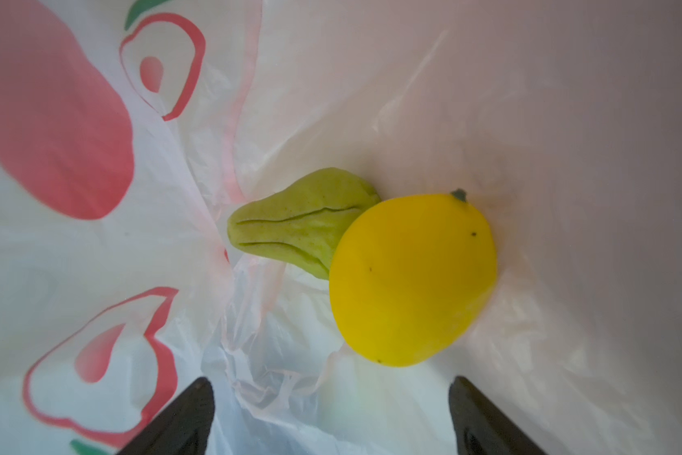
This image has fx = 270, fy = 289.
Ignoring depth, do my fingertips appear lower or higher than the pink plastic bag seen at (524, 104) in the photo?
lower
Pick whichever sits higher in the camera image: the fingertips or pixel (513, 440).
the fingertips
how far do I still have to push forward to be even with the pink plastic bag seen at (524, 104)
5.0 cm
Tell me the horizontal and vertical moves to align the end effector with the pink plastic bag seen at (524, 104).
right 7.4 cm and up 8.3 cm
